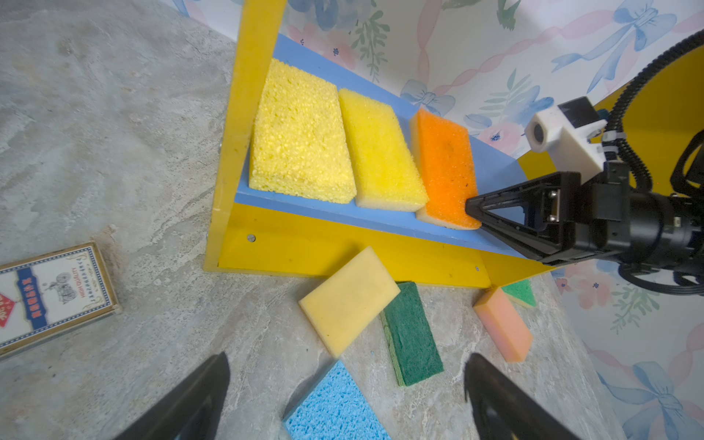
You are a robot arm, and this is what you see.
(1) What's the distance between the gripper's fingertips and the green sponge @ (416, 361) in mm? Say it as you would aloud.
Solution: Two hundred sixty-three millimetres
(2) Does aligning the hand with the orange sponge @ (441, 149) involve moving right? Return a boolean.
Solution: True
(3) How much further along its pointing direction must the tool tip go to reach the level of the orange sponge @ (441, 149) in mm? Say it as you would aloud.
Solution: Two hundred fourteen millimetres
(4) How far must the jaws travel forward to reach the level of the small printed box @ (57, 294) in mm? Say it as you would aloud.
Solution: Eighty-five millimetres
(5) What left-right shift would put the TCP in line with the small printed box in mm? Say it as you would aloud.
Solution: Two hundred sixteen millimetres to the left
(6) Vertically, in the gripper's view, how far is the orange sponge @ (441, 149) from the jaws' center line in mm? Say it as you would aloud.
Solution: Thirty-seven millimetres up
